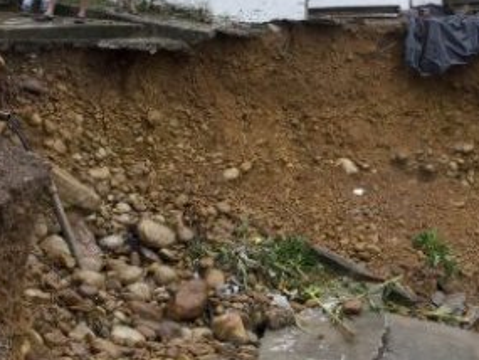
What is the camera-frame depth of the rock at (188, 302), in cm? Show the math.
Opposite edges: (188, 279), (188, 321)
Actual size parallel to the image plane: about 31.3 cm
Size in the image = 321 - 279 = 42 px
Focal length: about 1110 px
Distance from the camera = focal length * actual size / size in the image = 1110 * 31.3 / 42 = 827.2 cm
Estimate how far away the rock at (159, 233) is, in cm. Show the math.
Opposite edges: (136, 225), (176, 241)
Actual size parallel to the image plane: about 35.4 cm
Size in the image = sqrt((176 - 136)^2 + (241 - 225)^2) = 43 px
Distance from the camera = focal length * actual size / size in the image = 1110 * 35.4 / 43 = 913.8 cm
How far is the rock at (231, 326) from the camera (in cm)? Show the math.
Opposite edges: (212, 329), (248, 329)
Actual size parallel to the image plane: about 26.5 cm
Size in the image = 248 - 212 = 36 px
Distance from the camera = focal length * actual size / size in the image = 1110 * 26.5 / 36 = 817.1 cm
